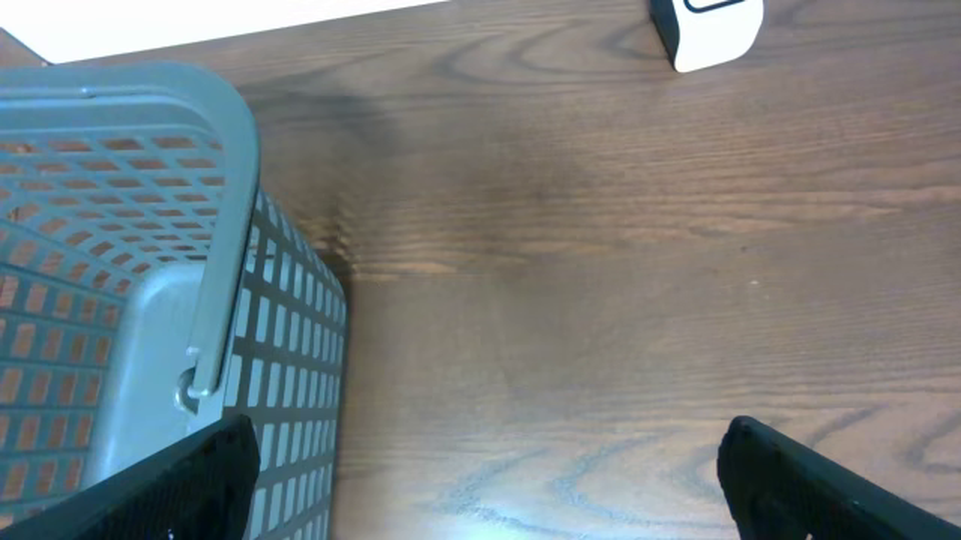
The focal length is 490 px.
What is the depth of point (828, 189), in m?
0.493
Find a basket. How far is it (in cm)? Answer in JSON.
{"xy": [174, 308], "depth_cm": 49.7}
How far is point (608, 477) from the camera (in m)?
0.439
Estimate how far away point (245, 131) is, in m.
0.243
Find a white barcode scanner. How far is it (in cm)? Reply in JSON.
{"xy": [709, 29], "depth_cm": 49.5}
